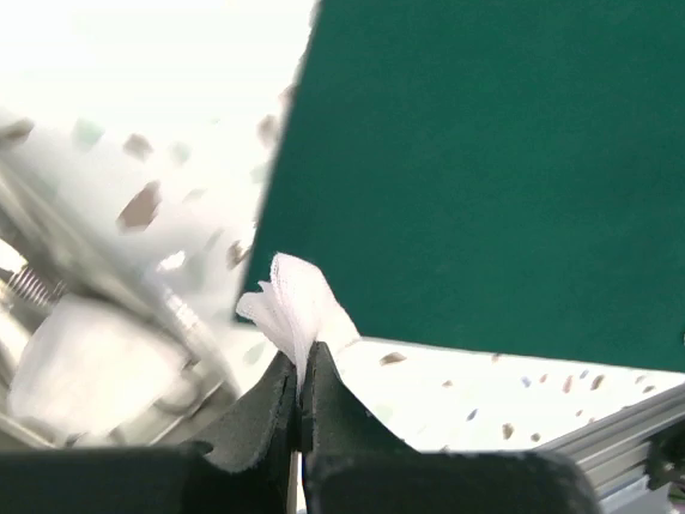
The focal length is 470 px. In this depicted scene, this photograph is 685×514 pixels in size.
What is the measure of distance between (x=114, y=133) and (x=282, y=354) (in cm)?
12.6

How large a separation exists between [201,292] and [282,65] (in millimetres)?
113

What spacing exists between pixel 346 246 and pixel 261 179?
0.06 metres

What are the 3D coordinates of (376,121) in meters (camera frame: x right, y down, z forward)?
(0.017, -0.069, 0.239)

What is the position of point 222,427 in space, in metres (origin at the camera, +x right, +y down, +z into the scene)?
(-0.021, 0.030, 0.081)

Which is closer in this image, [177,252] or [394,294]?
[177,252]

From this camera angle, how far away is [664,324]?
16.40 inches

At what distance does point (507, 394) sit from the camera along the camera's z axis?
35.3cm

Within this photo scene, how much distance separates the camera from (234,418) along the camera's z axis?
0.09 meters

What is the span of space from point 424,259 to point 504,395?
14.8 centimetres

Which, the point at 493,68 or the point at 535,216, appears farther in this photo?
the point at 535,216

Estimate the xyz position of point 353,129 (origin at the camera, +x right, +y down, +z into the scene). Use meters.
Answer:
(0.006, -0.063, 0.235)

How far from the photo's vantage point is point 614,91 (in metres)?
0.31

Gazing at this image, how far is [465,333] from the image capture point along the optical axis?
31.1 centimetres

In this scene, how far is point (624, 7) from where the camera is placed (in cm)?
28.9

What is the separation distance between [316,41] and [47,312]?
16.9 centimetres

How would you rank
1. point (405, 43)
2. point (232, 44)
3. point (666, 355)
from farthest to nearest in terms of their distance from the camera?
point (666, 355) > point (405, 43) > point (232, 44)

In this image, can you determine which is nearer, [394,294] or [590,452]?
[394,294]

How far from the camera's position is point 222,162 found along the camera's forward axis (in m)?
0.21

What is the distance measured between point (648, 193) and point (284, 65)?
295mm

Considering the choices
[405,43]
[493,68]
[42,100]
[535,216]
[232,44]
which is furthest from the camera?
[535,216]

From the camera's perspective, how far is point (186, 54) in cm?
19.3

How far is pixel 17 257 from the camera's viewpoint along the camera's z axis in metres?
0.19
